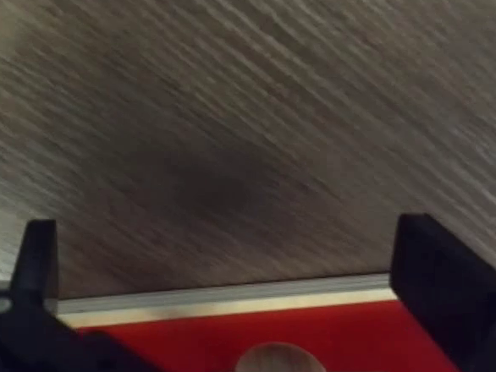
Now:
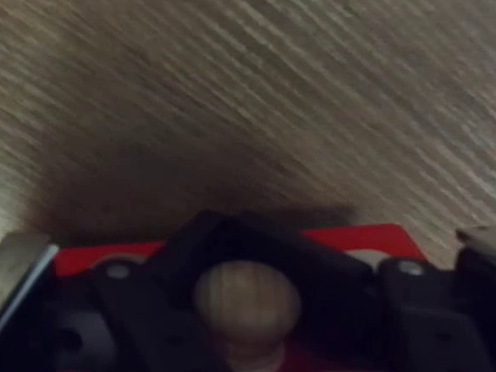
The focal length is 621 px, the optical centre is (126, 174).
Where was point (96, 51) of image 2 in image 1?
[134, 84]
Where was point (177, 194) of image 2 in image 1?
[207, 215]
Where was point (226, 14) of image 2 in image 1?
[254, 48]
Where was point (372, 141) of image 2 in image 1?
[390, 163]
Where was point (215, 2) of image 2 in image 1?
[243, 37]
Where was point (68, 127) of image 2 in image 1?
[107, 154]
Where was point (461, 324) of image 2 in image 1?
on the gripper
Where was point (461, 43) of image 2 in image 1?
[472, 71]
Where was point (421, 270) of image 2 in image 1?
on the gripper
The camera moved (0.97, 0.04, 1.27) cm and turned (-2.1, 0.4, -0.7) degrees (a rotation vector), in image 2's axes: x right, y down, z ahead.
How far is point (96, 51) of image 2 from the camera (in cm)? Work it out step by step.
Same point in image 1: (134, 84)
Lens distortion: small
With the camera's turn undone = (134, 84) rotated by (2.1, -0.4, 0.7) degrees = (131, 61)
Shift in x = 131 - 96 = 35 px
Pixels from centre = 131 - 126 = 5 px
Depth = (focal length · move right - pixels from centre · move ahead) / shift = (621 · 0.97 - 5 · 1.27) / 35 = (602.37 - 6.35) / 35 = 596.02 / 35 = 17.0 cm
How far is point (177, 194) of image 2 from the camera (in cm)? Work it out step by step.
Same point in image 1: (207, 215)
Lens distortion: small
With the camera's turn undone = (207, 215) rotated by (2.1, -0.4, 0.7) degrees = (202, 193)
Shift in x = 202 - 177 = 25 px
Pixels from centre = 202 - 126 = 76 px
Depth = (focal length · move right - pixels from centre · move ahead) / shift = (621 · 0.97 - 76 · 1.27) / 25 = (602.37 - 96.52) / 25 = 505.85 / 25 = 20.2 cm
